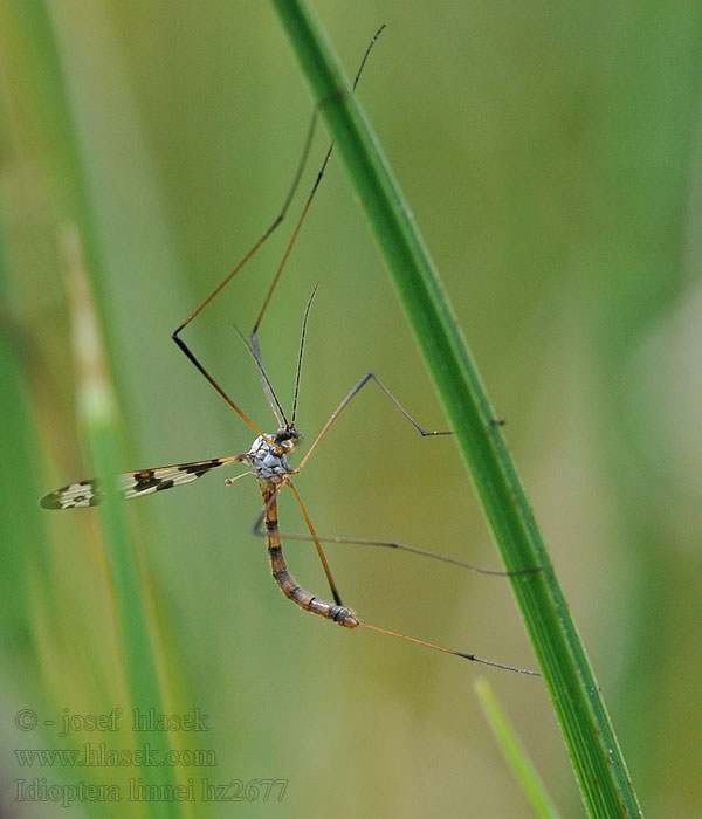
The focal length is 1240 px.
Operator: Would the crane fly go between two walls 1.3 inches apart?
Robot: yes
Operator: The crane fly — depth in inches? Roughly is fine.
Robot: approx. 2 inches
